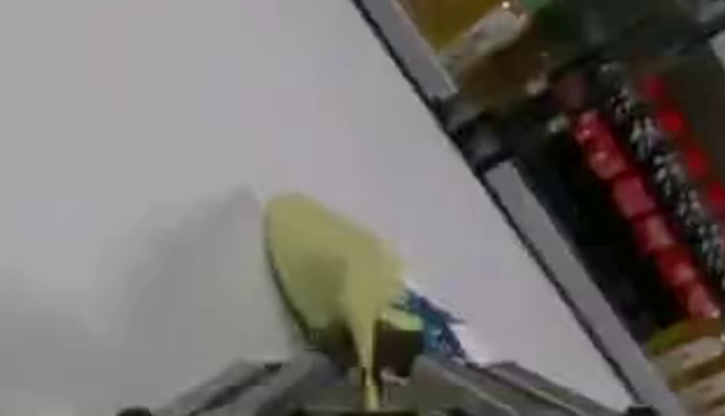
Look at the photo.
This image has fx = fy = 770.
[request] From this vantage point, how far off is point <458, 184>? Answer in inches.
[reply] About 21.1 in.
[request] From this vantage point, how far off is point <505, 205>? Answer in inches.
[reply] About 45.0 in.
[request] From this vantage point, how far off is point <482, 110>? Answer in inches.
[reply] About 39.9 in.
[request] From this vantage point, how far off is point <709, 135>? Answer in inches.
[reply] About 56.0 in.
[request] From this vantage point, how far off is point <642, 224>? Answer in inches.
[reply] About 46.3 in.
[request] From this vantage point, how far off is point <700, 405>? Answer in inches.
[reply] About 51.9 in.
